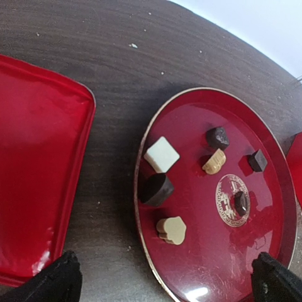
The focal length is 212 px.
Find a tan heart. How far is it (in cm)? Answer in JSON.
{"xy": [171, 229], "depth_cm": 18.4}
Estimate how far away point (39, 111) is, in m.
0.166
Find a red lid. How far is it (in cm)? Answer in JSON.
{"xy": [14, 163], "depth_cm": 14.4}
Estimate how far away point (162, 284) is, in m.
0.155
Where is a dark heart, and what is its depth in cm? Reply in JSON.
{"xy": [157, 189], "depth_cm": 17.8}
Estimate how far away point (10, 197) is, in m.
0.135
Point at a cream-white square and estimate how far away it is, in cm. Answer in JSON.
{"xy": [162, 154], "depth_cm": 20.3}
